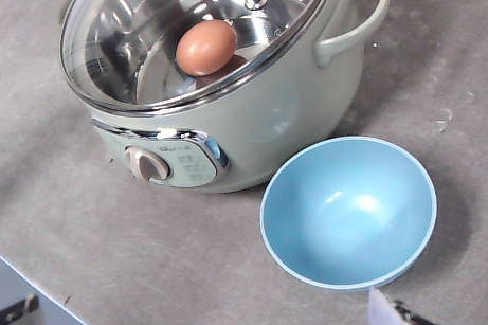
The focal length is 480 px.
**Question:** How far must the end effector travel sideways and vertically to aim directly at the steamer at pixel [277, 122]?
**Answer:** right: 4.9 centimetres; up: 1.0 centimetres

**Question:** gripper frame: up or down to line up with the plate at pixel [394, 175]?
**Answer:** down

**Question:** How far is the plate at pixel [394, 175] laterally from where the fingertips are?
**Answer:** right: 13.2 centimetres

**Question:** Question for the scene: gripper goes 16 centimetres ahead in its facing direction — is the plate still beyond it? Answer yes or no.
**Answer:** yes

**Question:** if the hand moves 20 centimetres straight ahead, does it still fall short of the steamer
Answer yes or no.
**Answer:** yes

